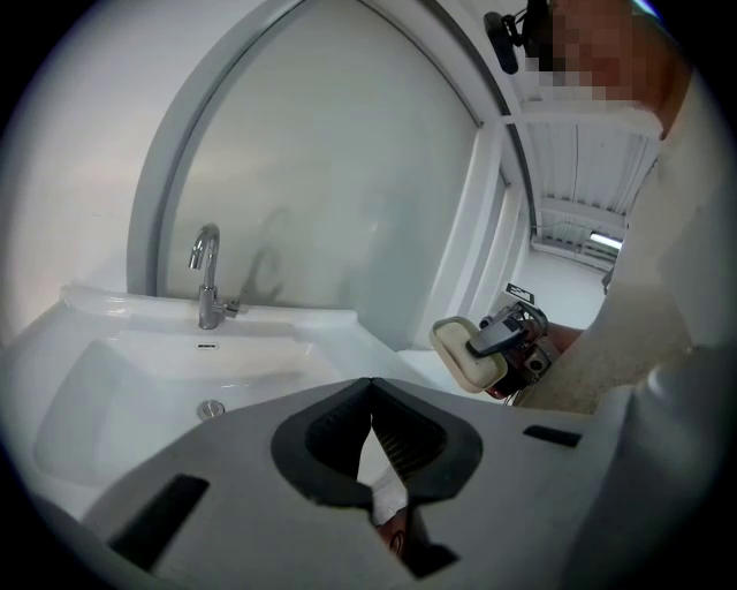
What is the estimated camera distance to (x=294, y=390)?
1.395ft

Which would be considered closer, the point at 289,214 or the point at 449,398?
the point at 449,398

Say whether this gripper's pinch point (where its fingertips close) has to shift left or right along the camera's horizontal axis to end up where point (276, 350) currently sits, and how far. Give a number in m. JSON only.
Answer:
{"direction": "left", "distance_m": 0.266}

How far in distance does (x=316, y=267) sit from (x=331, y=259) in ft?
0.240

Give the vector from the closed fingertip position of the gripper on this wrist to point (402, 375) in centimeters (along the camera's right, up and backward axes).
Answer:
(8.6, -18.3, -36.1)

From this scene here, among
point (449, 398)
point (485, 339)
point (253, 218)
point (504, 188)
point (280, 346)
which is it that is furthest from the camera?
point (504, 188)

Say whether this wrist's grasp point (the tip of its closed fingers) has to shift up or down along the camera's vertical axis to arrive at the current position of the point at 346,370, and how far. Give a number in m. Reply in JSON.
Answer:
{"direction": "down", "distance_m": 0.150}

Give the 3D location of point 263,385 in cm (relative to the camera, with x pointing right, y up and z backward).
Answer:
(-29.1, -25.1, -39.8)

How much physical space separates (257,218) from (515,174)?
2421mm

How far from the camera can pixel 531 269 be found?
2.660m

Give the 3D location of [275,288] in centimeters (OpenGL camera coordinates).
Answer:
(-36.0, 1.9, -61.9)

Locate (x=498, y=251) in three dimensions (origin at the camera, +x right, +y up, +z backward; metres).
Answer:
(1.449, 0.473, -1.679)

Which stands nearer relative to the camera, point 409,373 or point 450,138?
point 409,373

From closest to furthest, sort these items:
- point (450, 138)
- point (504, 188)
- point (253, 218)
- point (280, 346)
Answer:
point (280, 346)
point (253, 218)
point (450, 138)
point (504, 188)

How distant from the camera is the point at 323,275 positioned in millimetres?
721

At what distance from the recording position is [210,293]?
32.9 centimetres

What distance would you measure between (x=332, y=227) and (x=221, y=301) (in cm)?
48.1

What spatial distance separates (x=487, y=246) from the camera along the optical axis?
163.7 cm

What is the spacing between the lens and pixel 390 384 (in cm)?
9.5

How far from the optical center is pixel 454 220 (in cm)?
117.6

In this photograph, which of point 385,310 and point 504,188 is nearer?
point 385,310

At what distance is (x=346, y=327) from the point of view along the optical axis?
0.668m

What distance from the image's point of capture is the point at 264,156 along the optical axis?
440 mm

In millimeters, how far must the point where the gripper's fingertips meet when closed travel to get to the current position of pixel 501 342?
171

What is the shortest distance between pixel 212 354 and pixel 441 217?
4.352ft

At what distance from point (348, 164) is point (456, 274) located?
1011 mm

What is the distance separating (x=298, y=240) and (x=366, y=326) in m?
0.587
